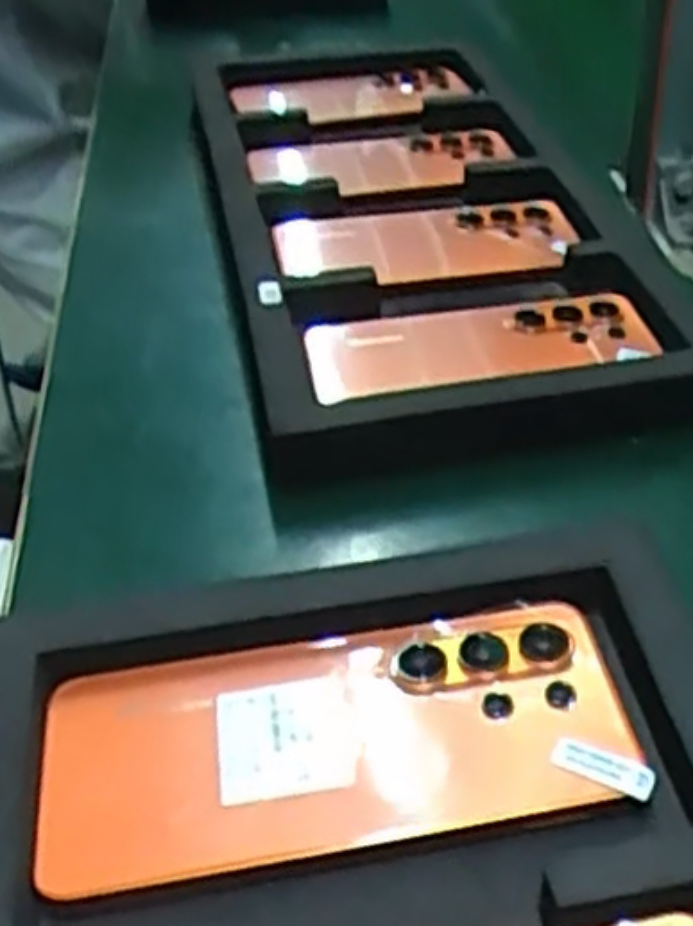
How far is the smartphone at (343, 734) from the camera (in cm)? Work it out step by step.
Opposite edges: (35, 805), (623, 703)
Physical span across the line of sight ~ 17.7 cm
Span in the image = sqrt((623 - 35)**2 + (805 - 703)**2) = 597 px
Focal length ~ 1160 px
Distance = focal length * physical span / span in the image = 1160 * 17.7 / 597 = 34.4 cm
